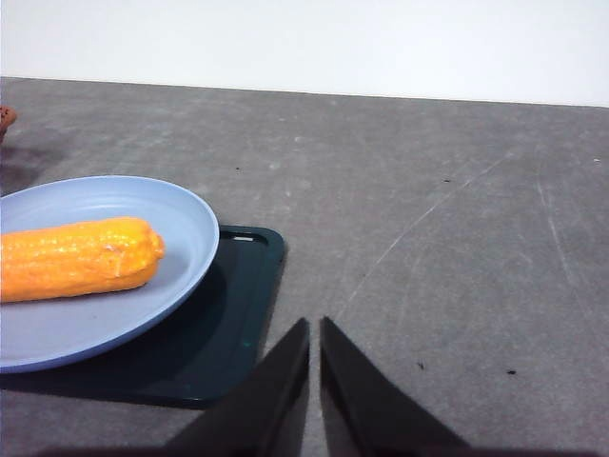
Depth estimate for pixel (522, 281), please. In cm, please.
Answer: About 32.3 centimeters.
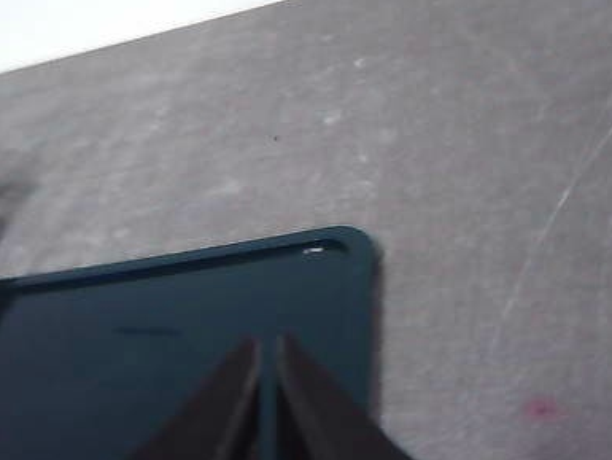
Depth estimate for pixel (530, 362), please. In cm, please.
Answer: About 28.5 centimeters.
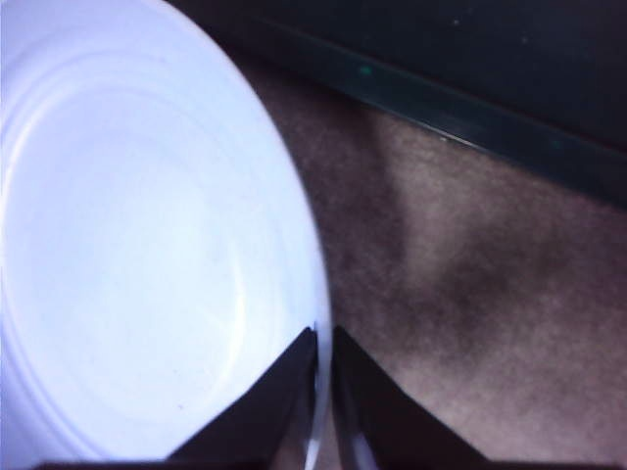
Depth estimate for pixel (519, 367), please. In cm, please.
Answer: About 11.0 centimeters.
